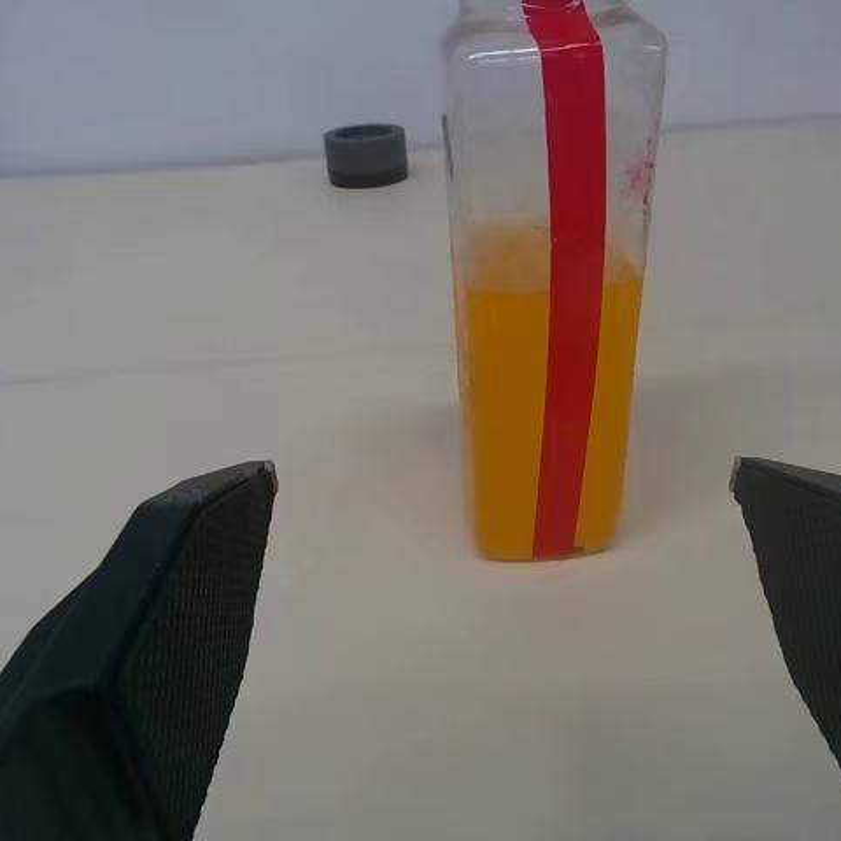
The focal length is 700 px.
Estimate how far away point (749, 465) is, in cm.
10.1
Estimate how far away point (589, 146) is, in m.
0.149
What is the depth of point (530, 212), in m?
0.156
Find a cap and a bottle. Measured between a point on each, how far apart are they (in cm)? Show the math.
Cap: at (367, 156), depth ≈ 54.7 cm
Bottle: at (554, 79), depth ≈ 14.2 cm
Difference in the image plane ≈ 16.2 cm
Depth difference = 54.7 - 14.2 = 40.5 cm
Straight-line distance = √(difference in the image plane² + depth difference²) = √(16.2² + 40.5²) = 43.6 cm
